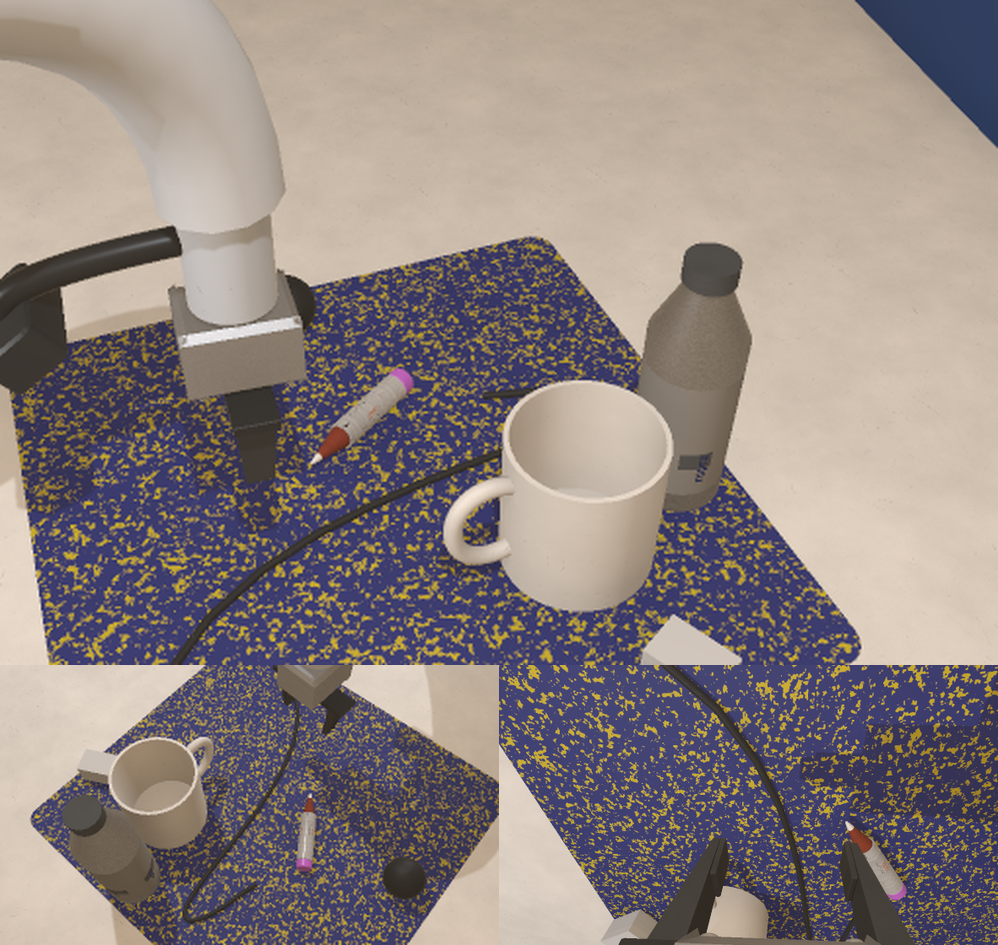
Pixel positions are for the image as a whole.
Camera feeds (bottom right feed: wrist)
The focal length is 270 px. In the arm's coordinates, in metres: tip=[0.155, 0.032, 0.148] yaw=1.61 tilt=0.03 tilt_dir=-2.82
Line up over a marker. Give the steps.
Marker: at (878, 864)
Where the gripper would land: (788, 769)
Offset right in the image ≈ 0.071 m
Offset up in the image ≈ -0.069 m
Image right, in the arm's axes = (cos(yaw), sin(yaw)) = (cos(1.61), sin(1.61)) = (-0.039, 0.999)
Image up, in the arm's axes = (-sin(yaw), cos(yaw)) = (-0.999, -0.039)
Move = offset right * image right + offset up * image up = 0.071 * (-0.039, 0.999) + (-0.069) * (-0.999, -0.039) = (0.066, 0.074) m
Target = tip + move = (0.155, 0.032) + (0.066, 0.074) = (0.221, 0.106) m
Distance to move = sqrt(0.066^2 + 0.074^2) = 0.099 m
Lined up before moving (within 0.02 m)? 0.099 >= 0.02, so no
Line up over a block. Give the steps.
Block: at (628, 928)
Where the gripper would land: (788, 769)
Offset right in the image ≈ -0.150 m
Offset up in the image ≈ -0.164 m
Image right, in the arm's axes = (cos(yaw), sin(yaw)) = (cos(1.61), sin(1.61)) = (-0.039, 0.999)
Image up, in the arm's axes = (-sin(yaw), cos(yaw)) = (-0.999, -0.039)
Move = offset right * image right + offset up * image up = -0.150 * (-0.039, 0.999) + (-0.164) * (-0.999, -0.039) = (0.170, -0.143) m
Target = tip + move = (0.155, 0.032) + (0.170, -0.143) = (0.325, -0.111) m
Distance to move = sqrt(0.170^2 + (-0.143)^2) = 0.222 m
Lined up before moving (within 0.02 m)? 0.222 >= 0.02, so no
